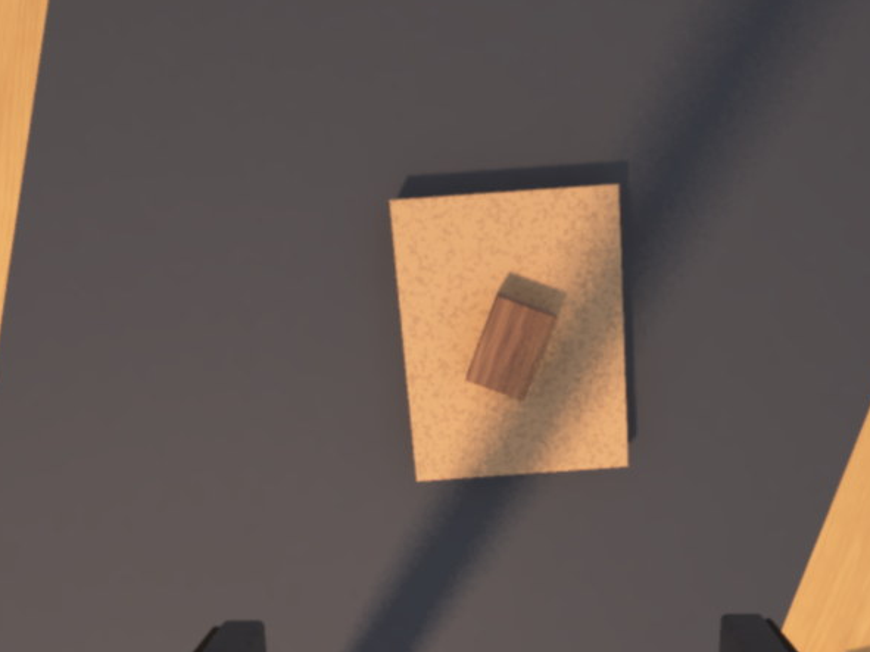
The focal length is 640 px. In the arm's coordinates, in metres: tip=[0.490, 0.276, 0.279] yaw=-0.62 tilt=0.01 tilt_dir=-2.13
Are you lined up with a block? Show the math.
Block: at (511, 346)
Going straight down, the gripper lands at: (490, 361)
Error right in the image ≈ 0.014 m
Error up in the image ≈ 0.010 m
Image right, in the arm's axes = (cos(yaw), sin(yaw)) = (cos(-0.62), sin(-0.62)) = (0.814, -0.581)
Image up, in the arm's axes = (-sin(yaw), cos(yaw)) = (0.581, 0.814)
Move = error right * image right + error up * image up = 0.014 * (0.814, -0.581) + 0.010 * (0.581, 0.814) = (0.017, 0.000) m
New position = tip + move = (0.490, 0.276) + (0.017, 0.000) = (0.507, 0.276) m
Length of the move = sqrt(0.017^2 + 0.000^2) = 0.017 m
Lined up (within 0.02 m)? 0.017 < 0.02, so yes
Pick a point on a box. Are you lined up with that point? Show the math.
Box: at (455, 303)
Going straight down, the gripper lands at: (490, 361)
Error right in the image ≈ -0.024 m
Error up in the image ≈ 0.036 m
Image right, in the arm's axes = (cos(yaw), sin(yaw)) = (cos(-0.62), sin(-0.62)) = (0.814, -0.581)
Image up, in the arm's axes = (-sin(yaw), cos(yaw)) = (0.581, 0.814)
Move = error right * image right + error up * image up = -0.024 * (0.814, -0.581) + 0.036 * (0.581, 0.814) = (0.001, 0.043) m
New position = tip + move = (0.490, 0.276) + (0.001, 0.043) = (0.491, 0.319) m
Length of the move = sqrt(0.001^2 + 0.043^2) = 0.043 m
Lined up (within 0.02 m)? 0.043 >= 0.02, so no
